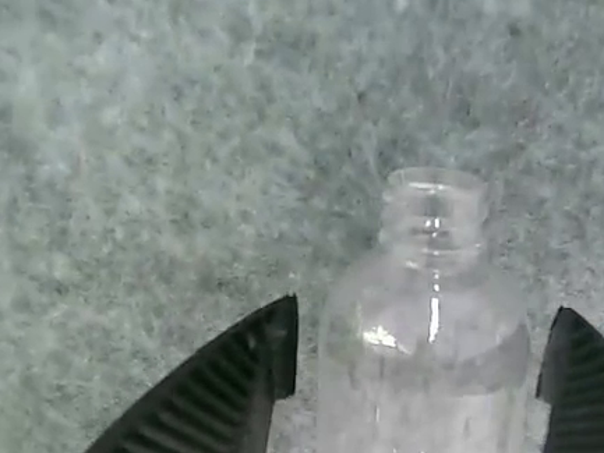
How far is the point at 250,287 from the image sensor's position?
0.144 meters

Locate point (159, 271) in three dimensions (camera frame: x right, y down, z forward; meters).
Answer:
(-0.031, 0.010, 0.142)

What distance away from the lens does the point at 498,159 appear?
133 mm

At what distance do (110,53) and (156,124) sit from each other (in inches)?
0.64

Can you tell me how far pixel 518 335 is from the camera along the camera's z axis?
0.142 metres

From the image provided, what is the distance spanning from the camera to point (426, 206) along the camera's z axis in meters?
0.135

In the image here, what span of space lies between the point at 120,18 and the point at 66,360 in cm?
7.5

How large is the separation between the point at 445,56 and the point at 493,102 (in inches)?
0.55

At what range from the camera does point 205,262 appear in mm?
142

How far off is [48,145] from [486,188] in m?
0.092

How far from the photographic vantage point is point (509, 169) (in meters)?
0.134

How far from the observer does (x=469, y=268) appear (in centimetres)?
13.8

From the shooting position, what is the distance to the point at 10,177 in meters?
0.137

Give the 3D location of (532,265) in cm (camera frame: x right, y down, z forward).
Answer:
(5.2, 0.9, 13.9)

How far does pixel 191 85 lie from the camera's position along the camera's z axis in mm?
132

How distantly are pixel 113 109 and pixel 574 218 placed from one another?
0.102 m

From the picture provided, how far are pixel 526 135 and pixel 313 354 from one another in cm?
7.0

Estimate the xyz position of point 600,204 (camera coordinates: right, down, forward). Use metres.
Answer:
(0.067, -0.005, 0.136)
